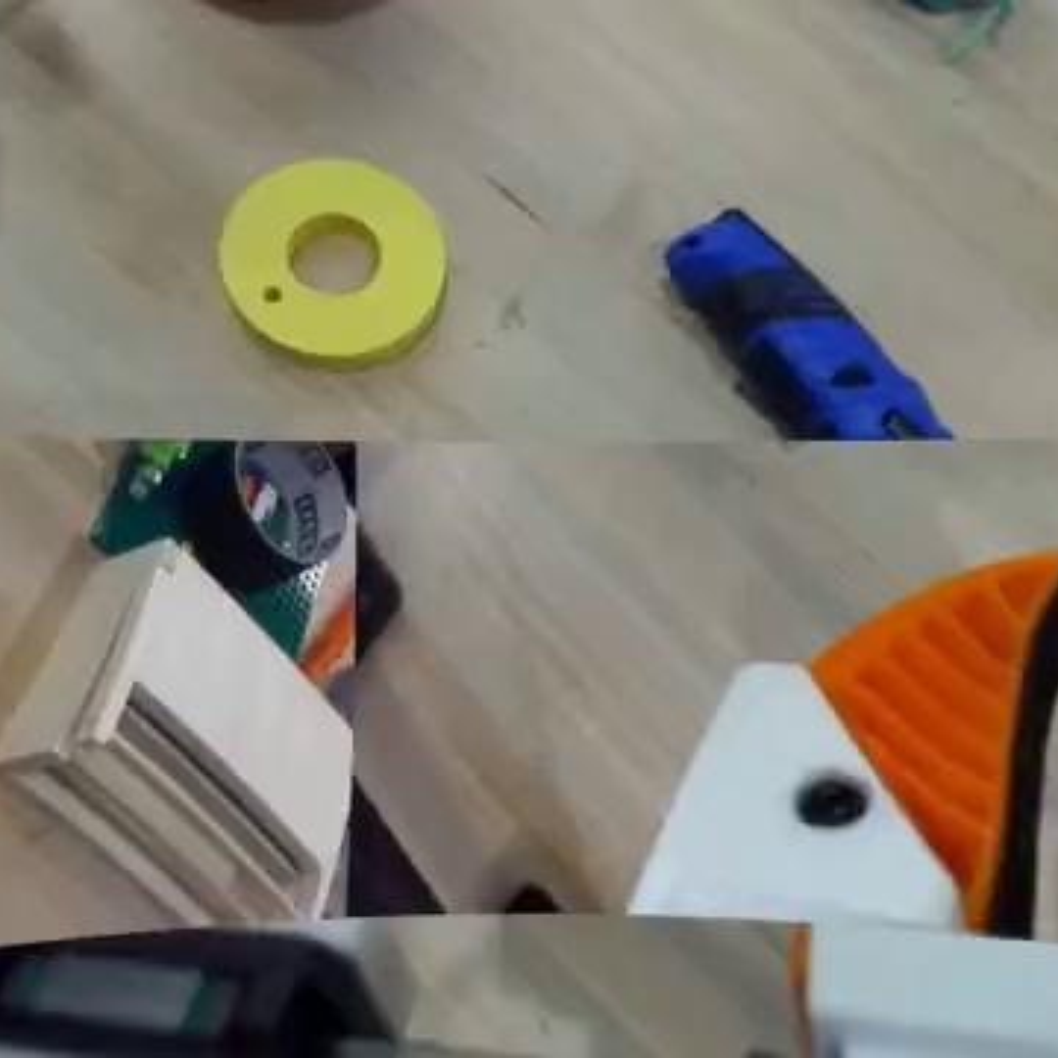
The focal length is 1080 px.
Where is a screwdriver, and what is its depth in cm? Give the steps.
Position in the image: (794, 336)
Edges: (748, 398), (845, 307)
Span in pixels = sqrt((845 - 748)**2 + (398 - 307)**2) = 133 px
Actual span ~ 5.4 cm
Distance = focal length * actual span / span in pixels = 1080 * 5.4 / 133 = 43.8 cm
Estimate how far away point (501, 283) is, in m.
0.460
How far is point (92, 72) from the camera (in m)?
0.452
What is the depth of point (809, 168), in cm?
50.8
